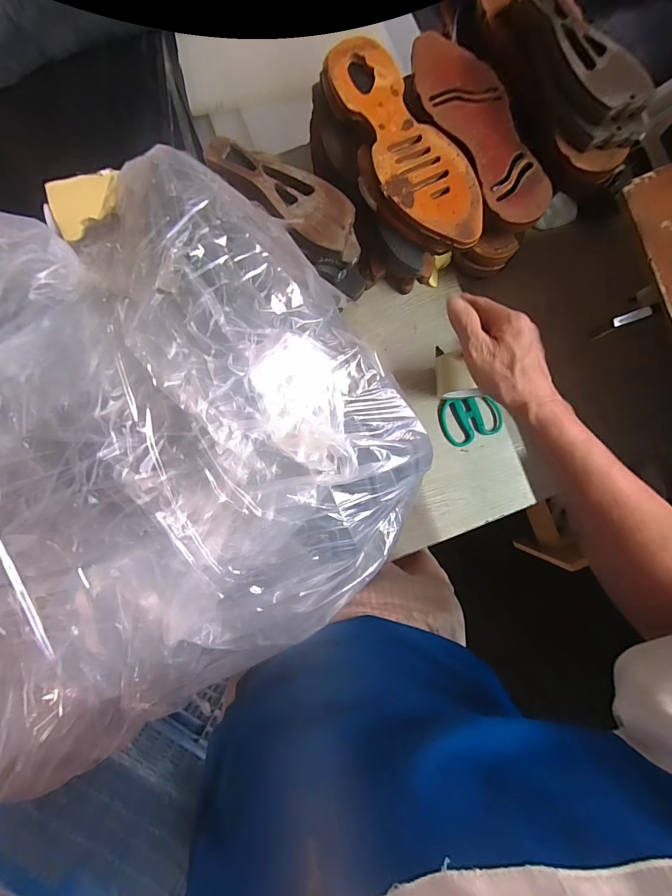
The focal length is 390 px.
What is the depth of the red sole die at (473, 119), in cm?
48.8
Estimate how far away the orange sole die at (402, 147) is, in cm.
46.0
